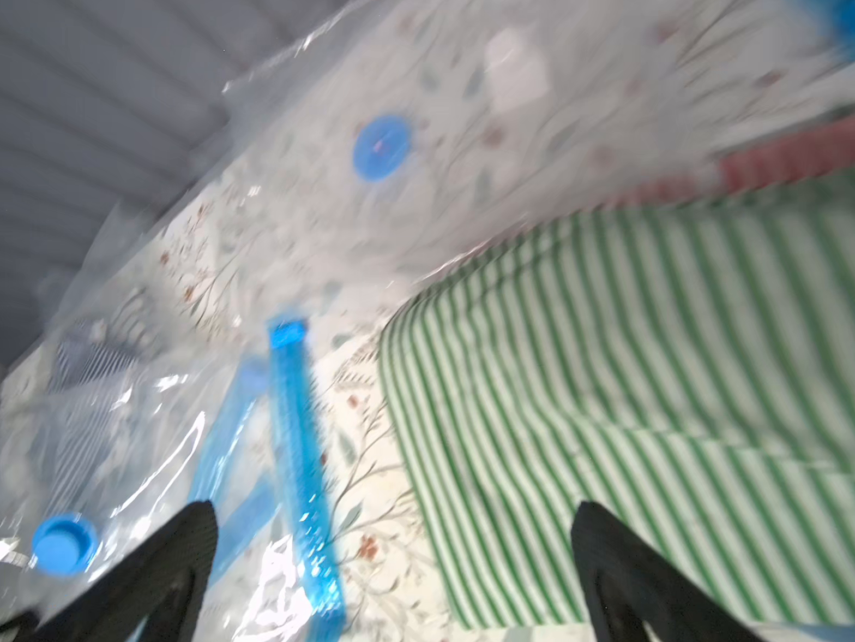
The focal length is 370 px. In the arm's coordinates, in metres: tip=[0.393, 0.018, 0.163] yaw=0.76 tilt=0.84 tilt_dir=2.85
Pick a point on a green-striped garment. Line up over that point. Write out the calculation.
Green-striped garment: pixel (684, 364)
Going straight down, the gripper lands at: (500, 470)
Error right in the picture: about 0.078 m
Error up in the picture: about 0.043 m
Picture right, in the arm's axes = (cos(yaw), sin(yaw)) = (cos(0.76), sin(0.76)) = (0.725, 0.689)
Picture up, in the arm's axes = (-sin(yaw), cos(yaw)) = (-0.689, 0.725)
Move = error right * picture right + error up * picture up = 0.078 * (0.725, 0.689) + 0.043 * (-0.689, 0.725) = (0.027, 0.085) m
Goal = tip + move = (0.393, 0.018) + (0.027, 0.085) = (0.420, 0.103) m
Length of the move = sqrt(0.027^2 + 0.085^2) = 0.089 m
Lined up before moving (within 0.02 m)? 0.089 >= 0.02, so no
